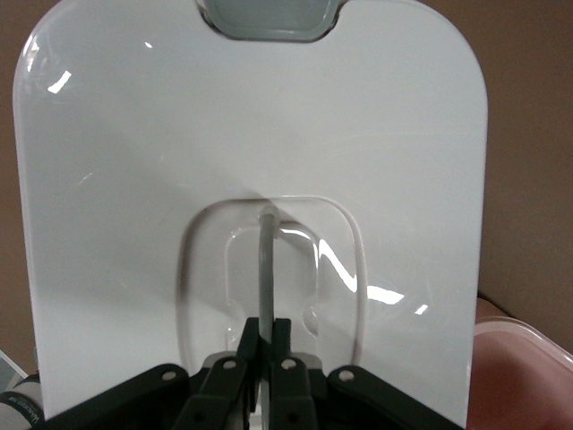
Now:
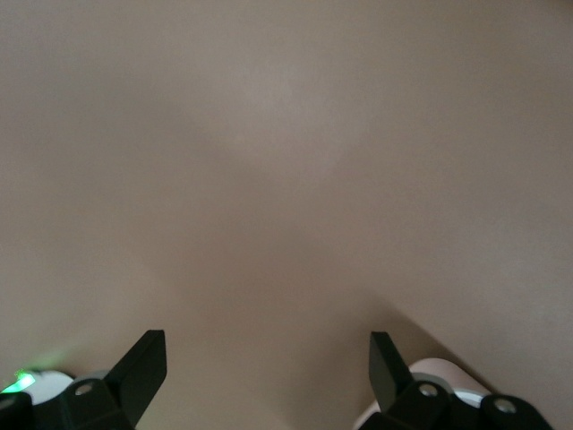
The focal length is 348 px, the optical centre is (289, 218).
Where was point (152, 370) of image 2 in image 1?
on the gripper
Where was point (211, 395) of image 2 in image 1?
hidden
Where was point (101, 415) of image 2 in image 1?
on the gripper
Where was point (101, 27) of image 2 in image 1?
out of view
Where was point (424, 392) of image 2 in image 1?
on the gripper
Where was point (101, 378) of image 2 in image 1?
on the gripper
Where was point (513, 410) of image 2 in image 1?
on the gripper
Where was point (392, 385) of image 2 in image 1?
on the gripper
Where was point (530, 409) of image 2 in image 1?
on the gripper
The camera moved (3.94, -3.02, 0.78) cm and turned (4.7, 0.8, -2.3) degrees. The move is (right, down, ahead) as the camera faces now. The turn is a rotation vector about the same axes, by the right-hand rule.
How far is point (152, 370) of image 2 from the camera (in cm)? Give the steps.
In image 1: it moves with the camera, so can't triangulate
Depth ≈ 13.9 cm
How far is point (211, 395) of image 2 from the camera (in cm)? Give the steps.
In image 1: hidden, so can't triangulate
Depth ≈ 56.6 cm
